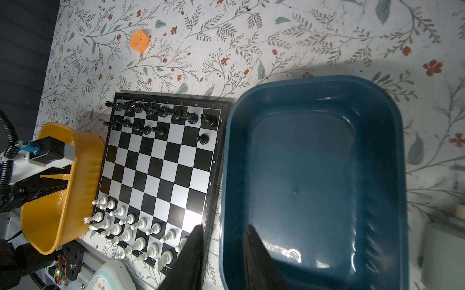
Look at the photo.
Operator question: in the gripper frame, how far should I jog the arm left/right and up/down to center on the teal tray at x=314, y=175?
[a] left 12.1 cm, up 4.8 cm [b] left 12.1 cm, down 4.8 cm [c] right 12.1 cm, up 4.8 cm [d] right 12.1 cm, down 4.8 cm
d
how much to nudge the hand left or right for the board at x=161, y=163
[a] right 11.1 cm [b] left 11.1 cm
b
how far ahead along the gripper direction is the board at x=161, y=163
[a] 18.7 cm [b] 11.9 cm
a
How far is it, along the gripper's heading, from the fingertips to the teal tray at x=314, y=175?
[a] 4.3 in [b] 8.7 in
a
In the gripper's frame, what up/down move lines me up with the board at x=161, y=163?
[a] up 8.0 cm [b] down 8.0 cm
b
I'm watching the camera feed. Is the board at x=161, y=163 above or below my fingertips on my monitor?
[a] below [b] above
b
